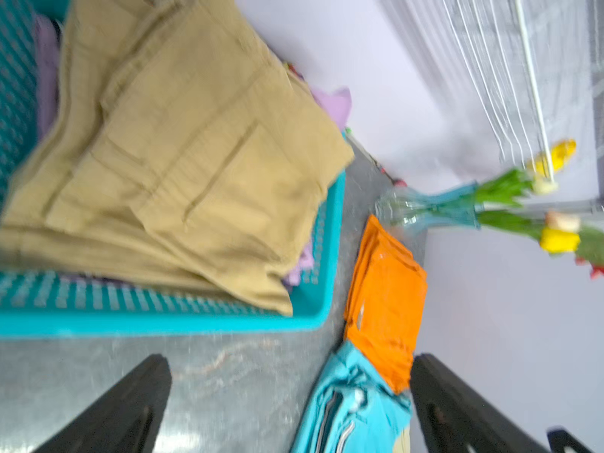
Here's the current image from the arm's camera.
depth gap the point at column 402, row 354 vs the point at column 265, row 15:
23.9 centimeters
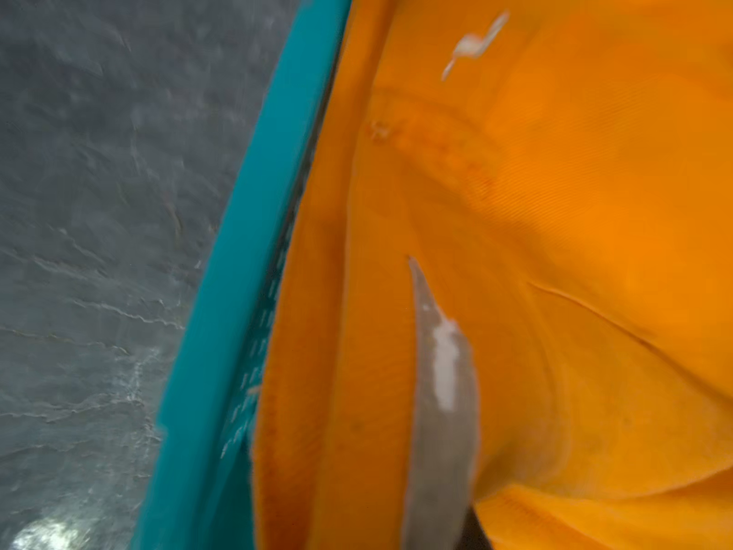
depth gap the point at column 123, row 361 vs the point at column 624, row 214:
4.7 centimeters
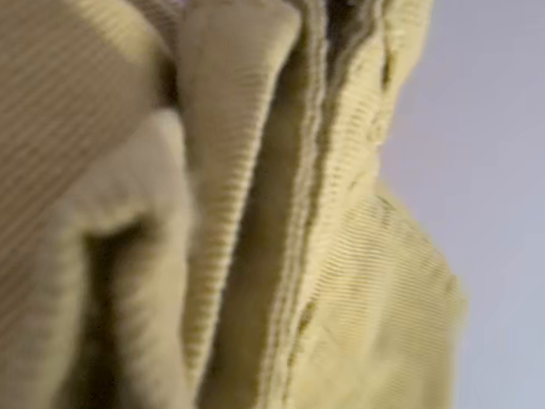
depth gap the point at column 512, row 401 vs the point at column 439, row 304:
50.6 centimeters
